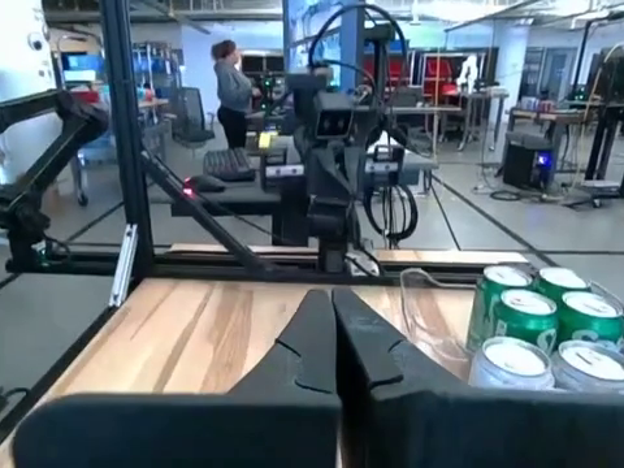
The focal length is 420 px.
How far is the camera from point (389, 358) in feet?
0.231

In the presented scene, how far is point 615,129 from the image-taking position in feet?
14.840

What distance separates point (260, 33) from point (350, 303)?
17.131 feet

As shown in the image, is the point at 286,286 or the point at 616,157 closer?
the point at 286,286

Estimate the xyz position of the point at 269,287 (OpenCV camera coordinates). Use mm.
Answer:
(-78, 98, 767)

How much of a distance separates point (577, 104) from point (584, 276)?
267.8 centimetres

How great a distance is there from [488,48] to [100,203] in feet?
15.664

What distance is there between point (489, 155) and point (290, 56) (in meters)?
4.836

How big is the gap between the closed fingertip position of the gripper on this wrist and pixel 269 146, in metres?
0.440

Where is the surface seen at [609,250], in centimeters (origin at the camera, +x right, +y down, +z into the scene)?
(228.3, 12.7, 341.5)

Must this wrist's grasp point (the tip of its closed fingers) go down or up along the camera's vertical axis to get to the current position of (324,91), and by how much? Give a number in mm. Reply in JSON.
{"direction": "up", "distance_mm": 203}

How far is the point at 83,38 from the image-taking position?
468.9 centimetres

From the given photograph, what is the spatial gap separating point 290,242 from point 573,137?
5264mm

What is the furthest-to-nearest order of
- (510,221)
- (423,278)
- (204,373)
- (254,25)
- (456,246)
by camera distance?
(254,25)
(510,221)
(456,246)
(423,278)
(204,373)

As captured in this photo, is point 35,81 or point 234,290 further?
point 35,81

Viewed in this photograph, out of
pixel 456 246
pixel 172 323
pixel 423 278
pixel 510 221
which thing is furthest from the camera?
pixel 510 221

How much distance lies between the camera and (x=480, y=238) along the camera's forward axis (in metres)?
3.553

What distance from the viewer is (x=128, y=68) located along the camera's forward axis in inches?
26.53

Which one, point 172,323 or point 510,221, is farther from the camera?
point 510,221

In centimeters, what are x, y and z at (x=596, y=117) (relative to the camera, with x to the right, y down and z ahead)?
(295.7, -121.6, 462.9)

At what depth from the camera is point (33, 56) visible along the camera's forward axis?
3.584 metres

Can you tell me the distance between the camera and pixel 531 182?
5.038 metres

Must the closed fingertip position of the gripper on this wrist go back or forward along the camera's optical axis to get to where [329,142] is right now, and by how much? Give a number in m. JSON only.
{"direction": "forward", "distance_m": 0.427}

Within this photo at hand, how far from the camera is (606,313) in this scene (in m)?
0.461

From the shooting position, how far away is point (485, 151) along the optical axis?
5667mm

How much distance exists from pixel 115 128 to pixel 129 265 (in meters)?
0.240

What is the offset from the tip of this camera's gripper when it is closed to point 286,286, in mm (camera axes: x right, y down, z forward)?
(-50, 77, 665)
